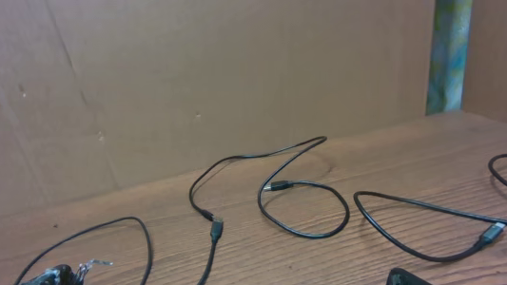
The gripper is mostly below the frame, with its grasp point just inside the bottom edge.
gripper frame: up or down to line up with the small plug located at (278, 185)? down
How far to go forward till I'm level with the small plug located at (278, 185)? ~378 mm
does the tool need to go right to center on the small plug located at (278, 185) yes
